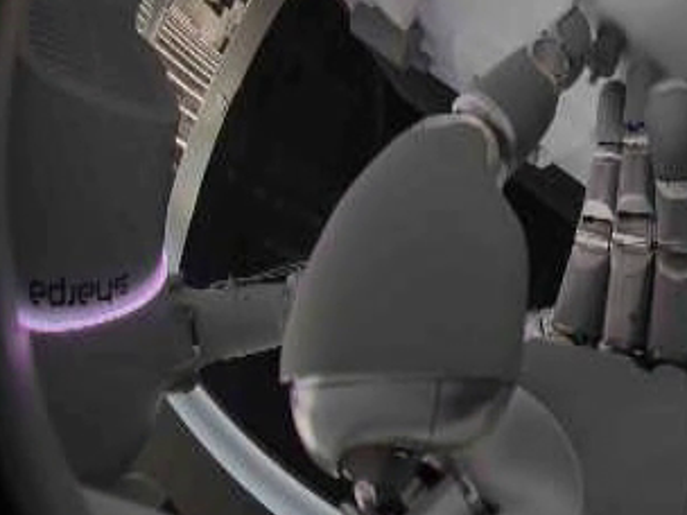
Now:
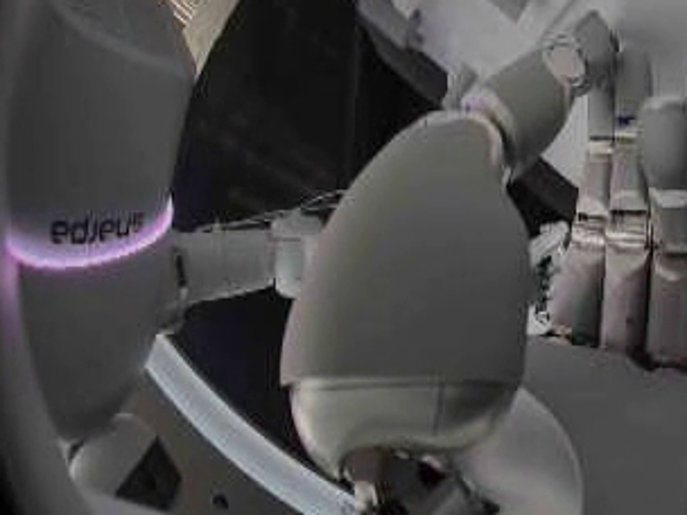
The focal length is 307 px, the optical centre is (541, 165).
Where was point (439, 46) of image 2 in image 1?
[448, 62]
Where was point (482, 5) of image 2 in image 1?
out of view
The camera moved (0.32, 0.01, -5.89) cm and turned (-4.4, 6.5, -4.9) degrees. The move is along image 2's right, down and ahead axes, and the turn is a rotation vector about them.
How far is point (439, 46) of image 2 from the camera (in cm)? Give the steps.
In image 1: (448, 62)
Lens distortion: too large to triangulate
Depth by eye ≈ 30.6 cm
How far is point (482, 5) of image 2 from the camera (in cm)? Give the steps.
In image 1: out of view, so can't triangulate
Depth by eye ≈ 18.5 cm
